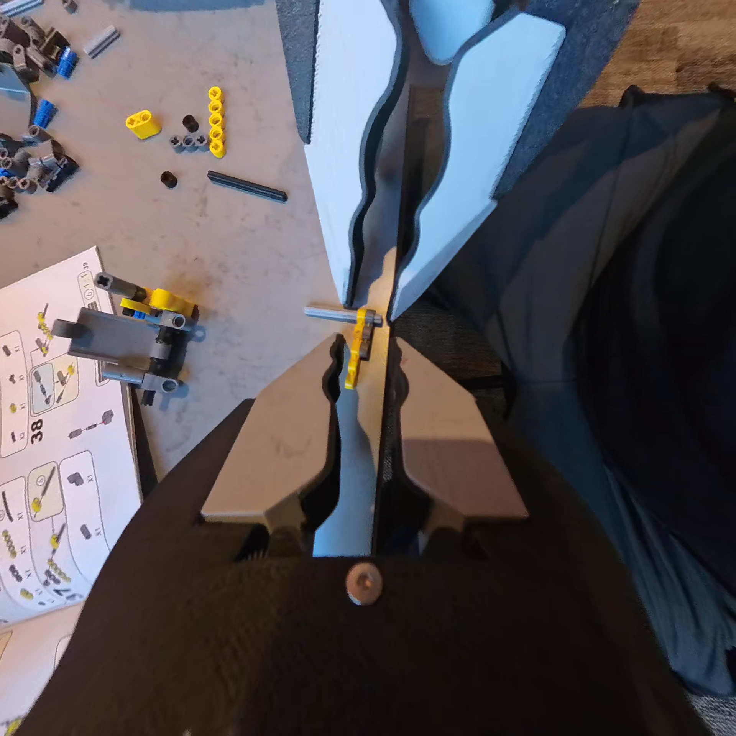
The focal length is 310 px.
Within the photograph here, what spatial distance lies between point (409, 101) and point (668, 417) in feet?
0.76

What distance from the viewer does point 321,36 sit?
91 mm

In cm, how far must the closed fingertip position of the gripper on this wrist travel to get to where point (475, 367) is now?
69.9

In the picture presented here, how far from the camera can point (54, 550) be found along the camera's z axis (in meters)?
0.15

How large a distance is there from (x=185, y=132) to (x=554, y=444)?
34.5 centimetres

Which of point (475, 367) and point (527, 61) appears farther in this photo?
point (475, 367)

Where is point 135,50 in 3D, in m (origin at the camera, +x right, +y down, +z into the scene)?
(-0.141, -0.192, 0.187)

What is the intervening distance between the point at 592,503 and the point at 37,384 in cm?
38.1

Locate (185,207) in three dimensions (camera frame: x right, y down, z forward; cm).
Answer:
(-10.2, -9.0, 17.3)

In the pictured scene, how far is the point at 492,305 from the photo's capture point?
298mm

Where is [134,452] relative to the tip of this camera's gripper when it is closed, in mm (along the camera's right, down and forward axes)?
(-116, 57, 1)

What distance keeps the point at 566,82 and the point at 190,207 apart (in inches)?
7.00

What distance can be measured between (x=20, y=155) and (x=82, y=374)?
0.464 ft

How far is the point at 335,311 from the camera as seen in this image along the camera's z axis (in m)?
0.15

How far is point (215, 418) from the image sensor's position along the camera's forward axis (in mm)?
160

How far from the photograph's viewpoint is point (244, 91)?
175mm

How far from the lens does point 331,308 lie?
0.16 meters

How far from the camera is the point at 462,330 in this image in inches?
32.02

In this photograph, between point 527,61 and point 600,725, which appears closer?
point 600,725

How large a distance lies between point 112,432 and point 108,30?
0.24m

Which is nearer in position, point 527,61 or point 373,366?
point 527,61

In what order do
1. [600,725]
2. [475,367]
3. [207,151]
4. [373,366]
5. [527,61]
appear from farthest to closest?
[475,367], [207,151], [373,366], [527,61], [600,725]

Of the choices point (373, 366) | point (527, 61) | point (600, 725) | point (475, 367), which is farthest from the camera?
point (475, 367)

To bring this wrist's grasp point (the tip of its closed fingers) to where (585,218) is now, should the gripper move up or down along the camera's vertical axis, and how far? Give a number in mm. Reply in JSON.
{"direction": "up", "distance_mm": 104}

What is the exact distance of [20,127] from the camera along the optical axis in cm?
18.9

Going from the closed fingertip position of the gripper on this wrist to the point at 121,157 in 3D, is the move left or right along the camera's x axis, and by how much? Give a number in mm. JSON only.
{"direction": "left", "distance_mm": 145}

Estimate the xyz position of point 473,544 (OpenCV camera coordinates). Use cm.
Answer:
(2.1, 3.6, 6.2)
